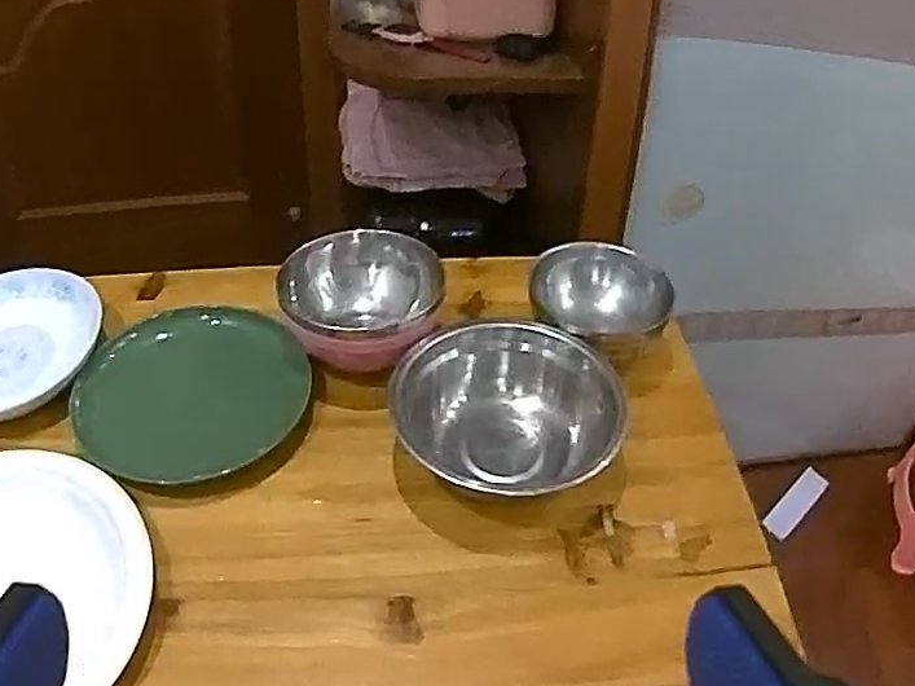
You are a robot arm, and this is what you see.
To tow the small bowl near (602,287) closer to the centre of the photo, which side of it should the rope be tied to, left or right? left
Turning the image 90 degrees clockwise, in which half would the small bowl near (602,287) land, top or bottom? bottom
